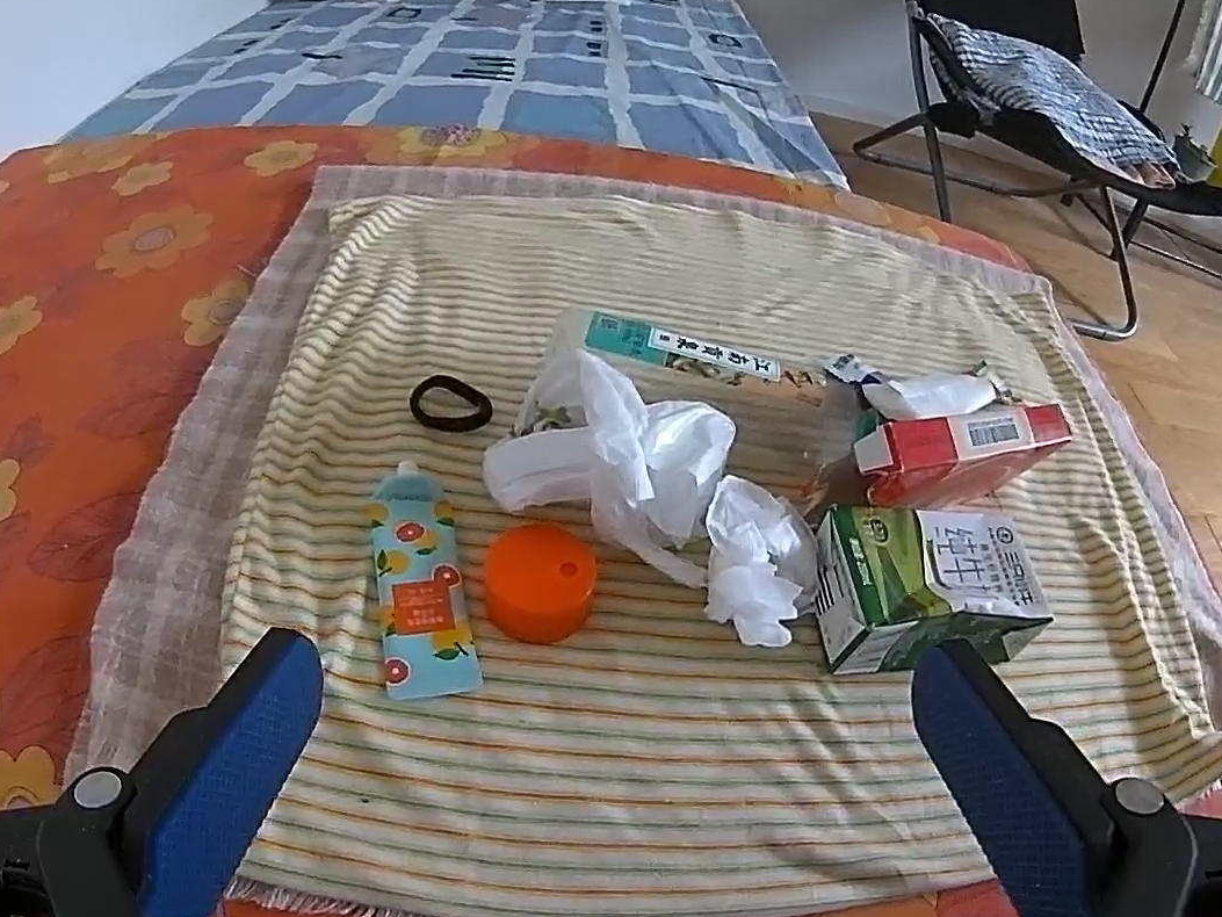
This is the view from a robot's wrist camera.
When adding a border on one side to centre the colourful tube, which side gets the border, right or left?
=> Left.
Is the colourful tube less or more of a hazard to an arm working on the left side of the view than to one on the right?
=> More.
